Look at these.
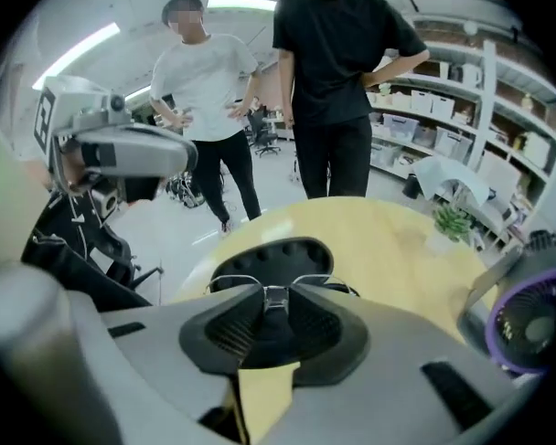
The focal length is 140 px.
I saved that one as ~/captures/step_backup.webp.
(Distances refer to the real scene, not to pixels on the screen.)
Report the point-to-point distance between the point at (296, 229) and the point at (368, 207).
17.7 centimetres.
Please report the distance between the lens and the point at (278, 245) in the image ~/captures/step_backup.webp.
18.5 centimetres.
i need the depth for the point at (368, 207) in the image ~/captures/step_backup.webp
28.2 centimetres.
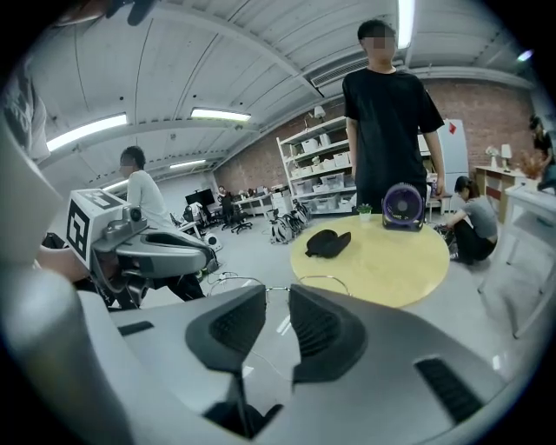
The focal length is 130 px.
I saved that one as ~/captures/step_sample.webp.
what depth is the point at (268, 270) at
166.0 centimetres.
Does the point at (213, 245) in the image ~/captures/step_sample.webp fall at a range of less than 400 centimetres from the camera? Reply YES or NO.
YES.
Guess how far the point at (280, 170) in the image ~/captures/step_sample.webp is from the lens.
363.6 centimetres.
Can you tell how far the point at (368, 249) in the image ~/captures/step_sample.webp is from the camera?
38.7 centimetres.
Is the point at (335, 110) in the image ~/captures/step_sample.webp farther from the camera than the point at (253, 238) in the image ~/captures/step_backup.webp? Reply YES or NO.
YES.
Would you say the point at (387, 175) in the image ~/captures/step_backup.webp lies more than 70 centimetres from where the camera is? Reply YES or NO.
YES.
